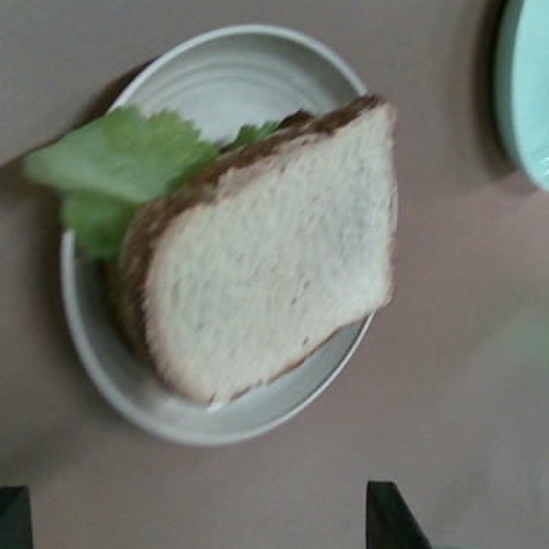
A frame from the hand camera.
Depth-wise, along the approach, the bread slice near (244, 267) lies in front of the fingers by 7 centimetres.
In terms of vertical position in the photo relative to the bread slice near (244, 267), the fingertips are further down.
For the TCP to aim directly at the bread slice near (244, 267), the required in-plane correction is 1 centimetre to the right and 6 centimetres up.
